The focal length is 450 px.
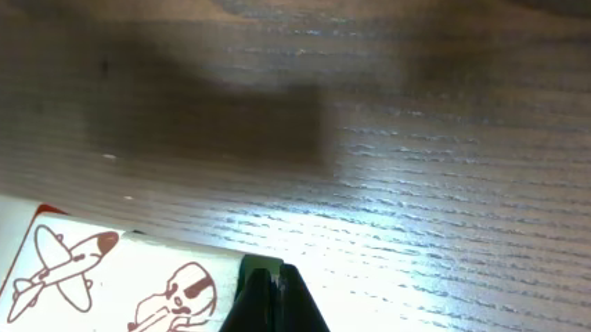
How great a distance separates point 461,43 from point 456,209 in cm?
5.0

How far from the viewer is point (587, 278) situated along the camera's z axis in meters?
0.136

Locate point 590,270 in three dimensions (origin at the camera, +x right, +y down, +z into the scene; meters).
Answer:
(0.084, 0.030, 0.136)

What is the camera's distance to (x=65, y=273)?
0.364ft

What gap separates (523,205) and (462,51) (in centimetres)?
4.8

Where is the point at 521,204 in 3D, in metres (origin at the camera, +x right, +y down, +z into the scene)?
(0.066, 0.011, 0.137)

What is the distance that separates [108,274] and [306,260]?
71 mm

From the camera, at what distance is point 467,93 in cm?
13.3

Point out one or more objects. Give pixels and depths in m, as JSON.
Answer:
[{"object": "violin block", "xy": [168, 305], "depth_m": 0.105}]

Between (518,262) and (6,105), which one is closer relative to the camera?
(518,262)

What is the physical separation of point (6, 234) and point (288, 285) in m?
0.083

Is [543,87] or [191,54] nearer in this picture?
[543,87]

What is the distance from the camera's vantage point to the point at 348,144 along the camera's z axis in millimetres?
146

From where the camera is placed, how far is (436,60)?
13.3 centimetres

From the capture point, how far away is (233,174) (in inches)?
6.30

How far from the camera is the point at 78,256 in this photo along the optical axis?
11.2cm

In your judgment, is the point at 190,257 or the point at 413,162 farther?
the point at 413,162

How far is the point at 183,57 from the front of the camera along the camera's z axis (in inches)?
6.10
